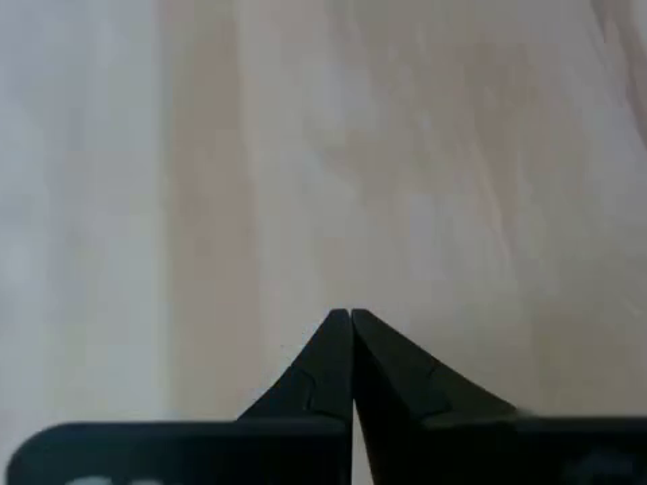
Depth check: is the surface at (x=426, y=140) in front of the surface at (x=27, y=395) from the camera's point of view? Yes.
Which one is closer to the lens, the surface at (x=542, y=38) or the surface at (x=16, y=333), in this image? The surface at (x=542, y=38).
Find the distance between the surface at (x=46, y=249) and the camera. 21.4 centimeters.
what is distance of the surface at (x=28, y=451) to the camera 3.4 centimeters.
Any idea how far the surface at (x=426, y=140) is from the surface at (x=542, y=38)? 5.3 centimeters.
